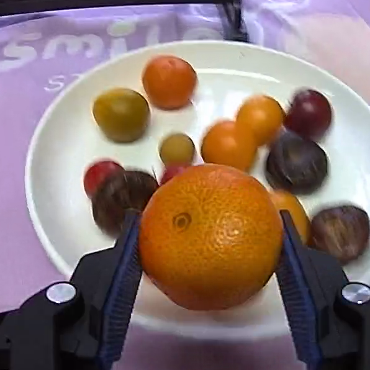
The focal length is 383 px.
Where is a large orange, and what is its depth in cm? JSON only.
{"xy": [211, 236], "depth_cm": 9.3}
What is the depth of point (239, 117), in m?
0.28
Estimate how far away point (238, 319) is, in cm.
17.9
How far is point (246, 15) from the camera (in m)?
0.44
